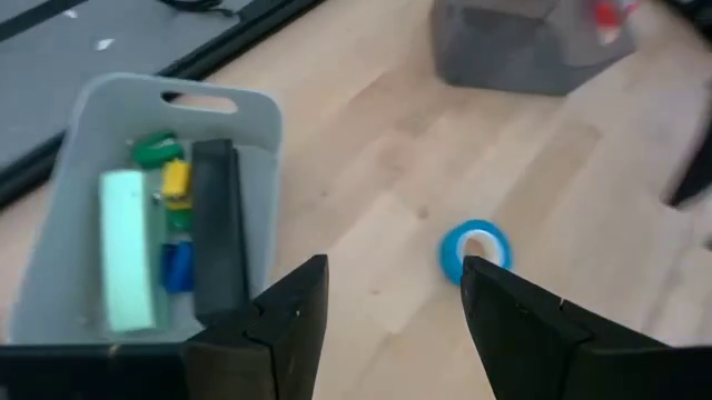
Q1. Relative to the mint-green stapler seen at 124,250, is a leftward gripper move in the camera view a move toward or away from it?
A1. Toward.

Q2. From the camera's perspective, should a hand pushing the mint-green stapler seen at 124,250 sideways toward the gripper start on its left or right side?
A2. Left.

